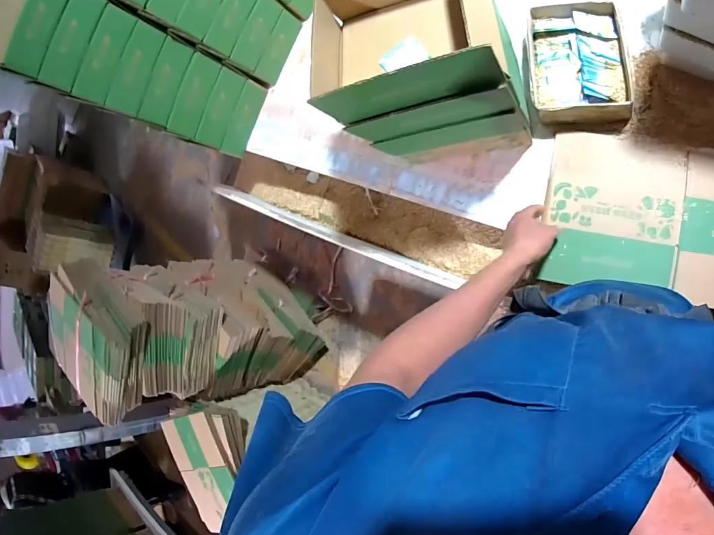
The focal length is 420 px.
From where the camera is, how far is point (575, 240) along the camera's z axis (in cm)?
64.2

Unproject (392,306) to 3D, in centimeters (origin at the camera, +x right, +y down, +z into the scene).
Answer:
(13.5, 15.4, 163.7)

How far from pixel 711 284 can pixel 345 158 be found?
77.5 cm

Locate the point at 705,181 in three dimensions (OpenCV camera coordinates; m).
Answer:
(0.584, -0.135, 0.517)

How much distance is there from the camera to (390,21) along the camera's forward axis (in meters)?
0.553

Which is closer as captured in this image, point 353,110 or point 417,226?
point 353,110

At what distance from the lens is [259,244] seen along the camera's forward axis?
1.976 metres

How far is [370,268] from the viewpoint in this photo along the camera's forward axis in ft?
5.469

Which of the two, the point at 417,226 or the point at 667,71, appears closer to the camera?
the point at 667,71

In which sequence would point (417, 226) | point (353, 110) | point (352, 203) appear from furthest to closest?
point (352, 203) → point (417, 226) → point (353, 110)

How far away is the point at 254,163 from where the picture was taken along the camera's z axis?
1.230 m

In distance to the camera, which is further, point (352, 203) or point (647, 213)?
point (352, 203)

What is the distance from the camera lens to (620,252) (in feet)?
1.982

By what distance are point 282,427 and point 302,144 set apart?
75.8 cm

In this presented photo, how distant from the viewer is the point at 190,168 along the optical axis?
225.5cm

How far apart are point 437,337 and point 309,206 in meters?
0.697

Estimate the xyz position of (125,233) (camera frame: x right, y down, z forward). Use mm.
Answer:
(-1539, -165, 2444)

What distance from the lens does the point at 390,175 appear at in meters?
0.841

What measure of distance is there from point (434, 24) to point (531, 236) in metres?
0.340

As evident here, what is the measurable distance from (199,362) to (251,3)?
100.8 centimetres

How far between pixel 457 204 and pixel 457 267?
0.494 ft

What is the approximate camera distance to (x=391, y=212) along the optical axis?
3.255 feet

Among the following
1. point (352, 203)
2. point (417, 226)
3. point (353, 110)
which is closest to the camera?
point (353, 110)
